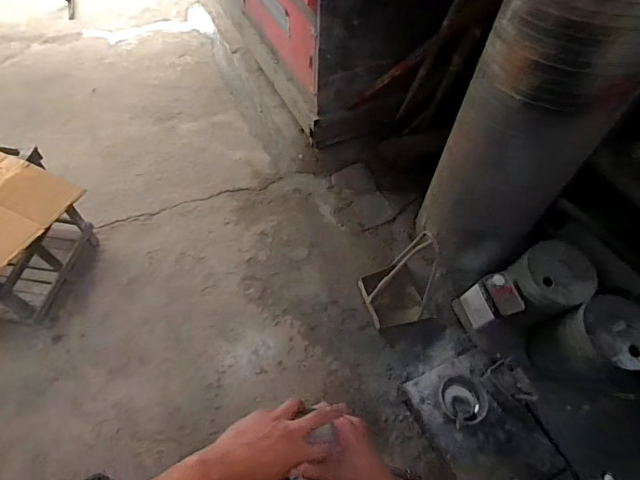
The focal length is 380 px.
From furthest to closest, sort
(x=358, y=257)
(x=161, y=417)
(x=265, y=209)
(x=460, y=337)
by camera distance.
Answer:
(x=265, y=209) → (x=358, y=257) → (x=460, y=337) → (x=161, y=417)

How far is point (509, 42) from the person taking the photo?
3.709ft

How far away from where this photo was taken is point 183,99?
258.8cm

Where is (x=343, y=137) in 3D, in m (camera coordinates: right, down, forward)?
(0.135, -0.596, 2.224)

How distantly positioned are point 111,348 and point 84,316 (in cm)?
21.4

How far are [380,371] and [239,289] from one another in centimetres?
72.1

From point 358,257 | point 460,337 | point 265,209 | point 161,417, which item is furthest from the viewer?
point 265,209

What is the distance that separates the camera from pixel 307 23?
5.729 ft

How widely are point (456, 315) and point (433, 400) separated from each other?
38.5 cm

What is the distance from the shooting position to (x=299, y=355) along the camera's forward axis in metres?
1.58

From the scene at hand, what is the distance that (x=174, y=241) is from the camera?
6.294 feet

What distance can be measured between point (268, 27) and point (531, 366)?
2.21 m

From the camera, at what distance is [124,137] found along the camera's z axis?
2370 mm

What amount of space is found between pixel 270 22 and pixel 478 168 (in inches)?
60.22

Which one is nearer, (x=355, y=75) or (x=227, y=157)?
(x=355, y=75)

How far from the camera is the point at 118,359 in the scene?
5.116 ft

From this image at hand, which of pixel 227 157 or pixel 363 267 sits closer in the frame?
pixel 363 267

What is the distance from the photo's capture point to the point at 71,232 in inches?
69.20

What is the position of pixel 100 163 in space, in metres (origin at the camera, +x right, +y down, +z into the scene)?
(-1.296, -0.451, 2.242)

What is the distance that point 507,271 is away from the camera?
5.050 ft

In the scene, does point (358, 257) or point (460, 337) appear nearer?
point (460, 337)

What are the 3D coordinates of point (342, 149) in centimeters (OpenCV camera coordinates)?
(13.4, -53.5, 225.8)

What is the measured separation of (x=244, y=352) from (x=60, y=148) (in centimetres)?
176.8
